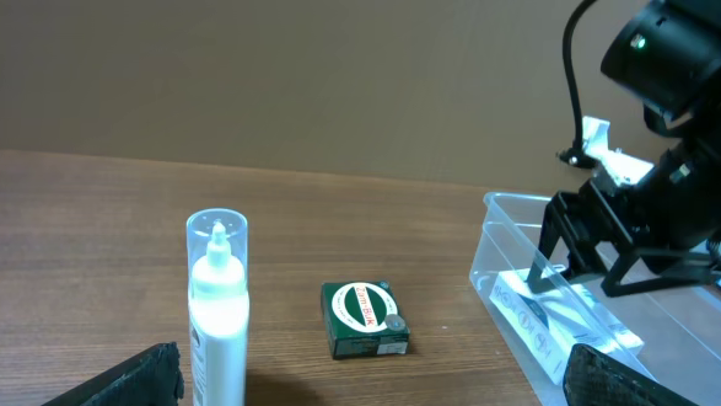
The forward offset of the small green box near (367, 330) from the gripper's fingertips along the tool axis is 174 millimetres.
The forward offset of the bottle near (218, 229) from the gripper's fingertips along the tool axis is 107 millimetres.
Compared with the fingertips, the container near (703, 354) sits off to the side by 258 millimetres to the right.
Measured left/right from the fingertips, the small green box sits 7 millimetres to the left.
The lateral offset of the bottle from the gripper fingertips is 80 millimetres to the left.
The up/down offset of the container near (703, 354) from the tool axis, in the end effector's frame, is 159 millimetres down.
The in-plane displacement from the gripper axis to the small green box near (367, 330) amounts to 7 millimetres to the left and 142 millimetres down.
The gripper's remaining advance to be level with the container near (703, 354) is 164 millimetres.
